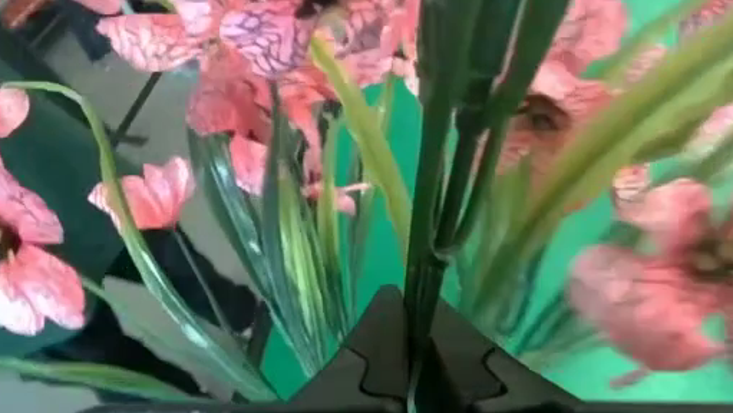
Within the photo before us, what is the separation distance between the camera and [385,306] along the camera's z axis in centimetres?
9.0

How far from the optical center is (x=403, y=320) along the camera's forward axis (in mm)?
86

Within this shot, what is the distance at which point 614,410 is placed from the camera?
35 millimetres

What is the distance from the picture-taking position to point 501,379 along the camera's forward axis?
6.4cm

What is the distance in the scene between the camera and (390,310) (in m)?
0.089
